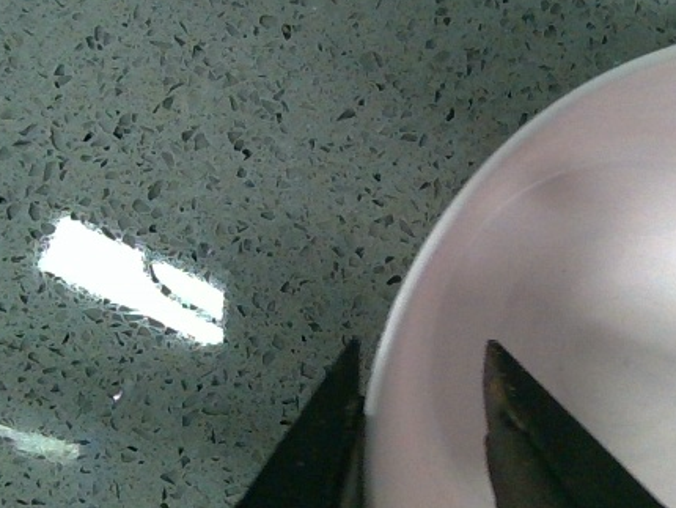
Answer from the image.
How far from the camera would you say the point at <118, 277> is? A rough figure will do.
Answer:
Approx. 12 centimetres.
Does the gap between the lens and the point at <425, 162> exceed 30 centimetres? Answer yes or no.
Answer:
No.
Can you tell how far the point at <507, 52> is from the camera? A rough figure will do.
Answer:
Approx. 12 centimetres.
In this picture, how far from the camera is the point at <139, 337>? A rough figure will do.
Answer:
Approx. 13 centimetres.
